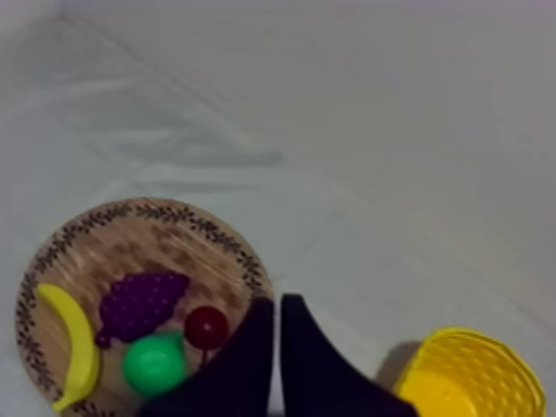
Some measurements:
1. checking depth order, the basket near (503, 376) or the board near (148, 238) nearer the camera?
basket
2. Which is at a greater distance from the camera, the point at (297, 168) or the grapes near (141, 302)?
point at (297, 168)
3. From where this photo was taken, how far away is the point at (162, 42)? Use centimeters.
67.9
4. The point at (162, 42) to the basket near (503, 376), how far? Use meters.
0.708
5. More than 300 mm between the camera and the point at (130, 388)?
yes
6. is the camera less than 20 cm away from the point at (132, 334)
no
